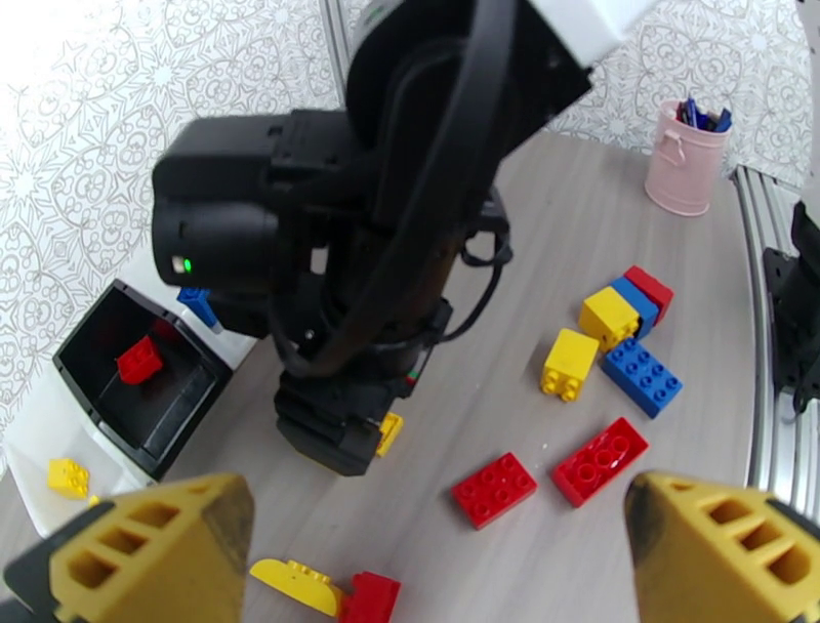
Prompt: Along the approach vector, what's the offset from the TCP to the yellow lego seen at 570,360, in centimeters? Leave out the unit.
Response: 18.6

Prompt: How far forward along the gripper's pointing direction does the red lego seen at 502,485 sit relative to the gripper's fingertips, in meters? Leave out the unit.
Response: 0.114

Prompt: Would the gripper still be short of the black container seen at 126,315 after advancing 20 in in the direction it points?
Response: no

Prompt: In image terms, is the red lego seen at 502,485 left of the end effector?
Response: no

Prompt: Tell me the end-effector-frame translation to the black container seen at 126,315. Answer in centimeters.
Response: 32.6 to the left; 10.1 down; 26.1 forward

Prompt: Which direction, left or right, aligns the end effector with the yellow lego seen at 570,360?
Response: right

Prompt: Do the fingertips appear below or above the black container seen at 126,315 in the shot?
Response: below

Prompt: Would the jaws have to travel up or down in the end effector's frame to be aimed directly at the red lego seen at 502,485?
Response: down

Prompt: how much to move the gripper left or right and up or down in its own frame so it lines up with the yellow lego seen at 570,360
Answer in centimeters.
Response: 10.1 to the right; 9.3 down

